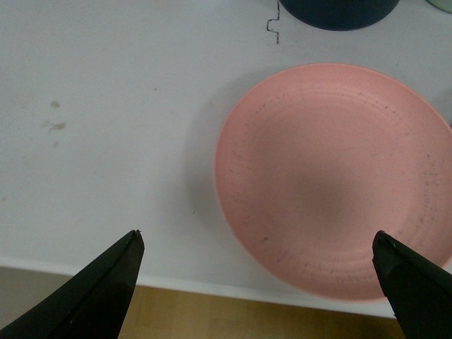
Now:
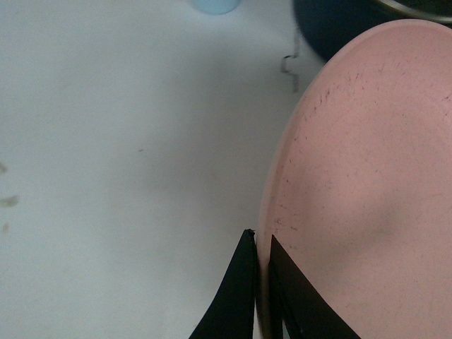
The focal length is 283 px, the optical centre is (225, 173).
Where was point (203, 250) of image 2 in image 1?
[201, 154]
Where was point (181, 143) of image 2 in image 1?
[187, 82]
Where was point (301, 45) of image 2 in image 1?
[282, 11]
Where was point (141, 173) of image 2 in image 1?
[156, 103]
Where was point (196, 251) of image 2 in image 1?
[196, 155]
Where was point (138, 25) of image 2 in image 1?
[156, 7]
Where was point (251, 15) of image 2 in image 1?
out of view
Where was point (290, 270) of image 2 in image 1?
on the gripper
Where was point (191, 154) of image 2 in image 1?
[194, 89]
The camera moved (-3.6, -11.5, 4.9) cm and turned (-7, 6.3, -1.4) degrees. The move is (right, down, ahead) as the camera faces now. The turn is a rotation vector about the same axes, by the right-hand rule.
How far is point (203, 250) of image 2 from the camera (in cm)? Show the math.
Match in image 1: (201, 154)
Lens distortion: small
Corrected for the turn = (201, 154) rotated by (7, -6.3, 1.4) degrees = (169, 117)
Disparity in y = 117 - 250 = -133 px
Pixels from centre = 117 - 173 = -56 px
Depth = (focal length * move down - pixels from centre * move ahead) / disparity = (283 * (-11.5) - (-56) * 4.9) / (-133) = (-3254.5 - (-274.4)) / (-133) = -2980.1 / (-133) = 22.4 cm
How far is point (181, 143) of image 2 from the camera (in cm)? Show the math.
Match in image 1: (187, 82)
Lens distortion: small
Corrected for the turn = (187, 82) rotated by (7, -6.3, 1.4) degrees = (155, 38)
Disparity in y = 38 - 143 = -105 px
Pixels from centre = 38 - 173 = -135 px
Depth = (focal length * move down - pixels from centre * move ahead) / disparity = (283 * (-11.5) - (-135) * 4.9) / (-105) = (-3254.5 - (-661.5)) / (-105) = -2593 / (-105) = 24.7 cm
